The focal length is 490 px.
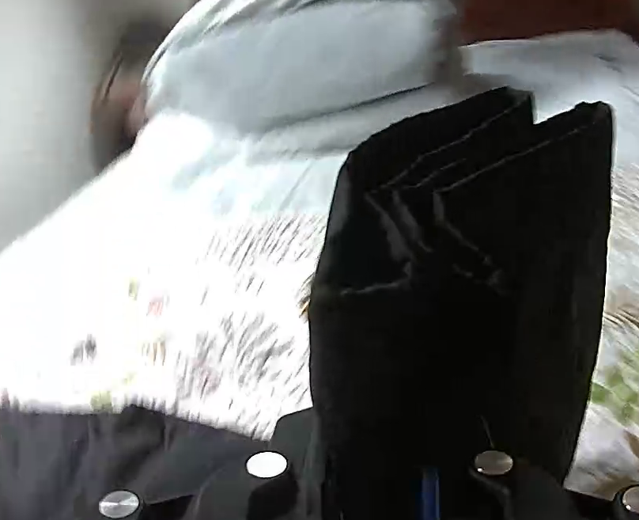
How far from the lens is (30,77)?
1.742 m

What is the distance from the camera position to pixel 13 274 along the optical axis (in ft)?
3.302

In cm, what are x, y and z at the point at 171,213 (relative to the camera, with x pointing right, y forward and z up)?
(-33.4, 104.8, 10.2)

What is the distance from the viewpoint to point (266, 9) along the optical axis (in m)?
1.033

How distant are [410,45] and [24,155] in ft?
5.479

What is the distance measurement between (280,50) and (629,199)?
2.573 ft

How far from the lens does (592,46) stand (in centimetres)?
128.8

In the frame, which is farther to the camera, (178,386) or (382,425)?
(178,386)

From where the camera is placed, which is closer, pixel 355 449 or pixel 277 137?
pixel 355 449

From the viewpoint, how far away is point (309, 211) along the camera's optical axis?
0.873 metres

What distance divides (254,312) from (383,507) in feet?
1.921

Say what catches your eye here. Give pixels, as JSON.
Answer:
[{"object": "pants", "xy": [457, 294]}]

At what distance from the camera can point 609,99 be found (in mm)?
893

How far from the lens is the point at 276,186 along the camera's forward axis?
1018mm

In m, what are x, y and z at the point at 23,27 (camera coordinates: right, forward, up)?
(-1.342, 1.662, 0.988)

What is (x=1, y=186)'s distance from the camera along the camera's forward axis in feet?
5.359

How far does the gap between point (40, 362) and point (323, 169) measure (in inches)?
26.58

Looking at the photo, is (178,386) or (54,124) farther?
(54,124)
